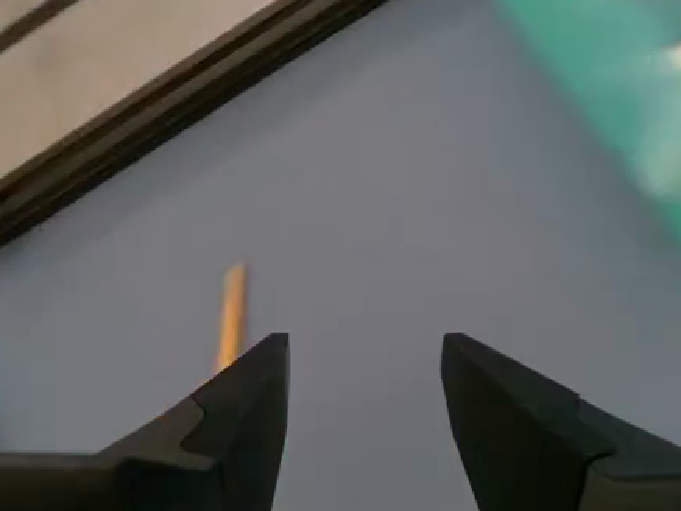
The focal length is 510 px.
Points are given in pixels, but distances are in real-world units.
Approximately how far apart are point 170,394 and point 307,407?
61 mm

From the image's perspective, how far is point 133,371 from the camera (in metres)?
0.220

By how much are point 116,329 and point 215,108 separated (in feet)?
0.379

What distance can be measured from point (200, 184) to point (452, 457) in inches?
6.36

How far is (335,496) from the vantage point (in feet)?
0.638

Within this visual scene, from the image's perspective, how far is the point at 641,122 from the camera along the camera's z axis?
0.210 metres

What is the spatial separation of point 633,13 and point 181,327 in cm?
23.8

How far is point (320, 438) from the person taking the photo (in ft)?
0.658

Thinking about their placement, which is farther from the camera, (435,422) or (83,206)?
(83,206)

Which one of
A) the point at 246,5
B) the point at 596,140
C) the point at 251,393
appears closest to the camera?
the point at 251,393

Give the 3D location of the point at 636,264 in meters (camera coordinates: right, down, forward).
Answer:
(0.114, 0.003, 0.198)

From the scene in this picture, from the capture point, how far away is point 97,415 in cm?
21.7

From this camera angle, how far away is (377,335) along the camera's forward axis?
20.7 cm

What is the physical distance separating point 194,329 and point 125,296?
39mm

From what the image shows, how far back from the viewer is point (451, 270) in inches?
8.22

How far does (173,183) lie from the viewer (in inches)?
9.45

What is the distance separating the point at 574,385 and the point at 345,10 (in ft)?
0.637

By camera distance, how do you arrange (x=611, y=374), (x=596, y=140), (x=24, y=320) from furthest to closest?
1. (x=24, y=320)
2. (x=596, y=140)
3. (x=611, y=374)

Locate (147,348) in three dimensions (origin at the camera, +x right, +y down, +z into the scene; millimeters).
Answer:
(-87, 42, 222)

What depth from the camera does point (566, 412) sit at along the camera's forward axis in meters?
0.071

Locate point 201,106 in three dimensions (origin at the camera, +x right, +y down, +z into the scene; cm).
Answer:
(-6.7, -7.2, 24.2)

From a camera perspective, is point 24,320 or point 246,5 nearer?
point 24,320
